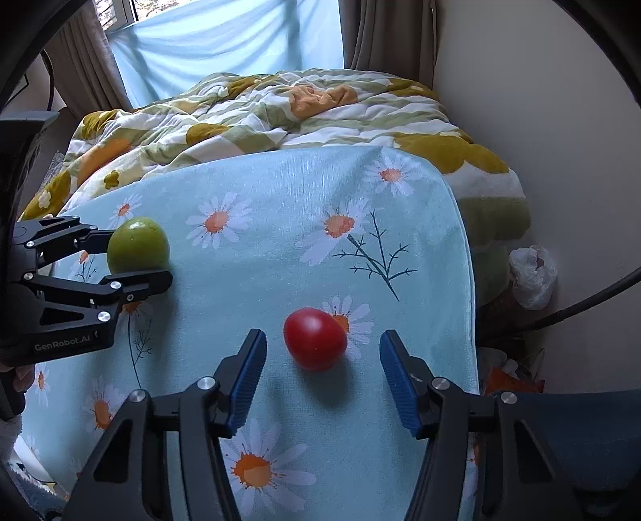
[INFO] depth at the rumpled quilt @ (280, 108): 55cm
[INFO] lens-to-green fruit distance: 13cm
